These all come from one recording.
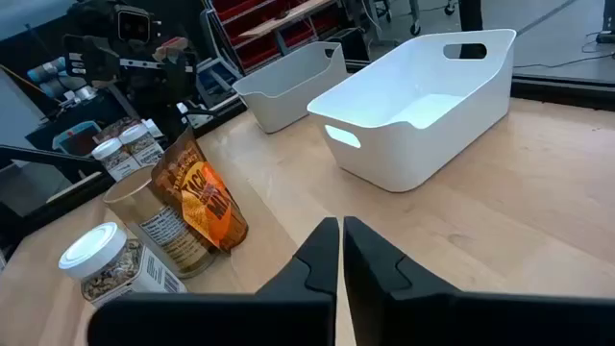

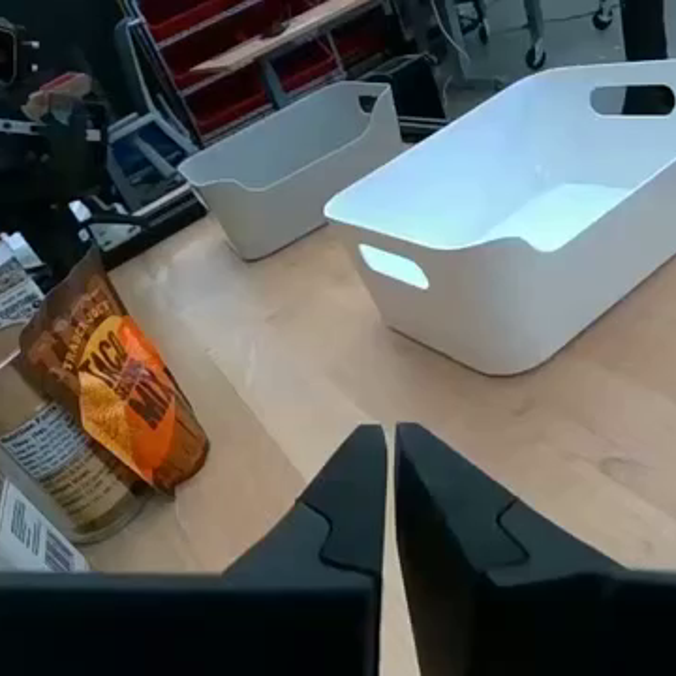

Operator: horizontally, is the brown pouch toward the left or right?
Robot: Left
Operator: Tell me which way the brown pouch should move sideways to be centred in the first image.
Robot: Right
